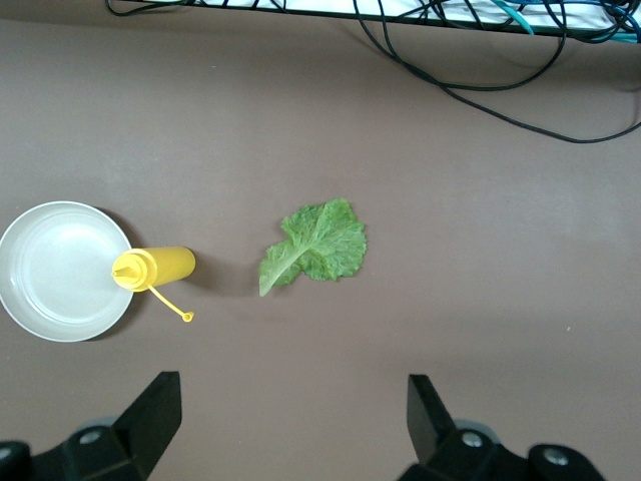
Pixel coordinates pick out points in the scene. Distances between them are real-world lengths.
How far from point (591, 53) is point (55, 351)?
2.942 feet

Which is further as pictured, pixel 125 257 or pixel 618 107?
pixel 618 107

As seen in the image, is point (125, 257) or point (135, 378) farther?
point (135, 378)

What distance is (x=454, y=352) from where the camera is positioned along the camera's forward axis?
22.37 inches

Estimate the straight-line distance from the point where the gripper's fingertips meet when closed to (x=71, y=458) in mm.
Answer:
85

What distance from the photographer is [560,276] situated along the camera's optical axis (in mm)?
565

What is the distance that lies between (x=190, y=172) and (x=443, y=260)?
0.388 metres

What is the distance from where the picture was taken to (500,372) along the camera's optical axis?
56.9 cm

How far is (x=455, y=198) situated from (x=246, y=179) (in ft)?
0.994

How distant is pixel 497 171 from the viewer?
56.1 cm

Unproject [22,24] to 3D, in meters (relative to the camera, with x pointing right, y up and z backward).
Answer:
(-0.431, 0.313, -0.554)

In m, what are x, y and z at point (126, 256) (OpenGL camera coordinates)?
(-0.210, -0.015, -0.412)

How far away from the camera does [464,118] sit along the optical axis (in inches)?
21.99

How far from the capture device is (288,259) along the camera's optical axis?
0.541m

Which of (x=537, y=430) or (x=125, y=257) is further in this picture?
(x=537, y=430)

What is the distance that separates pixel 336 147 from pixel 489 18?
0.949 ft

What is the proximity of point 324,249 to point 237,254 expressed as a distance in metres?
0.127

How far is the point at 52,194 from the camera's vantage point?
1.839 ft

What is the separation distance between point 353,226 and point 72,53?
0.476 m

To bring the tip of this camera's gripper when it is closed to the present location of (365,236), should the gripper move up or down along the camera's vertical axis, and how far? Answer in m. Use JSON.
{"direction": "up", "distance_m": 0.067}

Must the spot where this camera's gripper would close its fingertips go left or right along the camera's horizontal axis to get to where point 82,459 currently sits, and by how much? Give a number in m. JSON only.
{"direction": "left", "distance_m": 0.050}

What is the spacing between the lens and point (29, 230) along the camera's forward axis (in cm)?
54.9

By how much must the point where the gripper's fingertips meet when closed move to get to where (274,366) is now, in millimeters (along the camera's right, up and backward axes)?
(-60, -122, -405)

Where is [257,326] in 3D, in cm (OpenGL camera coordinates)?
(-9.5, -12.3, -56.8)

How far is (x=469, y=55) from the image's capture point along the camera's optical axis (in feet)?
1.824
